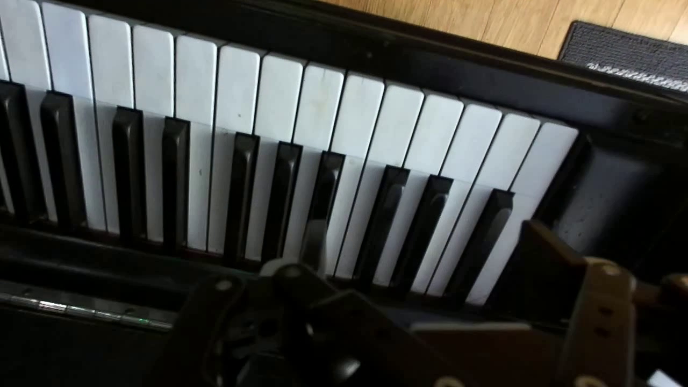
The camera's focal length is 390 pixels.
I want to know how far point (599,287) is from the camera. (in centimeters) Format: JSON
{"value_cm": 10.6}
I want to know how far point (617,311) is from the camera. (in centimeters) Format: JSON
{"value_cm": 9.2}
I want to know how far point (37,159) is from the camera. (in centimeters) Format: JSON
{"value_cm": 25.2}
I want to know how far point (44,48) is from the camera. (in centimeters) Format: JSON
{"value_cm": 22.0}
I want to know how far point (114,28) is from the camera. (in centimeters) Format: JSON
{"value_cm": 21.5}
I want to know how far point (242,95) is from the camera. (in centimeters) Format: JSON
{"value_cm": 23.0}
